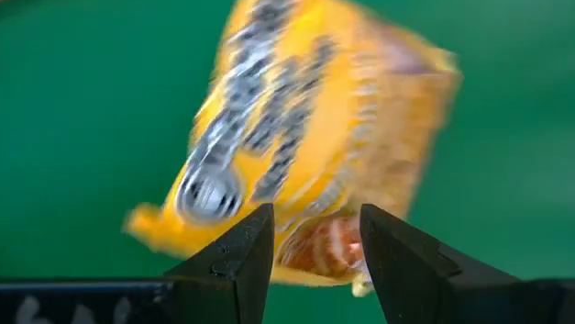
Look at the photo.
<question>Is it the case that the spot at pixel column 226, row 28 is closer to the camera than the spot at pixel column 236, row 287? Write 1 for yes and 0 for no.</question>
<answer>0</answer>
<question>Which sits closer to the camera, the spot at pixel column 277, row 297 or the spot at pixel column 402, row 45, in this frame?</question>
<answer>the spot at pixel column 402, row 45</answer>
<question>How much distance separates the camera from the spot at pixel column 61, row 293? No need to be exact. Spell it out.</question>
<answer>four centimetres</answer>
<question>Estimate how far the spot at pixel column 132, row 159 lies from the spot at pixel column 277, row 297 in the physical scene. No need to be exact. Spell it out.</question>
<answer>nine centimetres</answer>
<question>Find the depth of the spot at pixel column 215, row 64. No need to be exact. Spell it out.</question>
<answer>fourteen centimetres</answer>
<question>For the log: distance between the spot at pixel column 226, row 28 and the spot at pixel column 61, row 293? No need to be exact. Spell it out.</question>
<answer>thirteen centimetres</answer>
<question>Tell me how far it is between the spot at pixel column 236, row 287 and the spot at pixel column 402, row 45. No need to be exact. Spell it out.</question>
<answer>twelve centimetres</answer>
